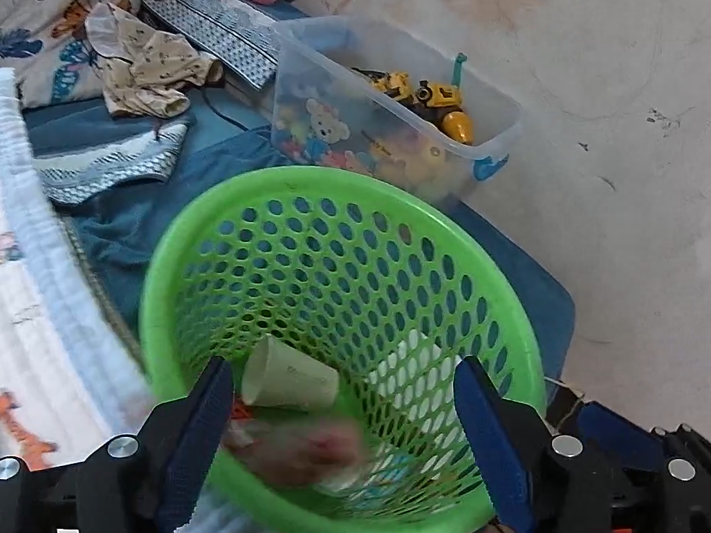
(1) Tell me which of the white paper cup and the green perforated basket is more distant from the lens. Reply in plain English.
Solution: the white paper cup
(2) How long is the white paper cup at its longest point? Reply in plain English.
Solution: I'd say 103 millimeters.
